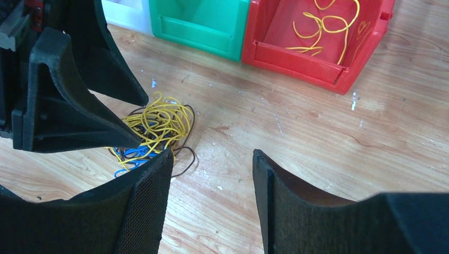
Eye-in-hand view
Query: Left/right offset of the green bin seen at (197, 16) with respect to the end effector? In centimeters, please.
Result: left: 3.0 cm
Query: is the red bin seen at (270, 35) on the gripper's right side
Result: yes
Query: Does the TCP fall short of the green bin seen at (197, 16) after 50 cm along its heading?
Result: no
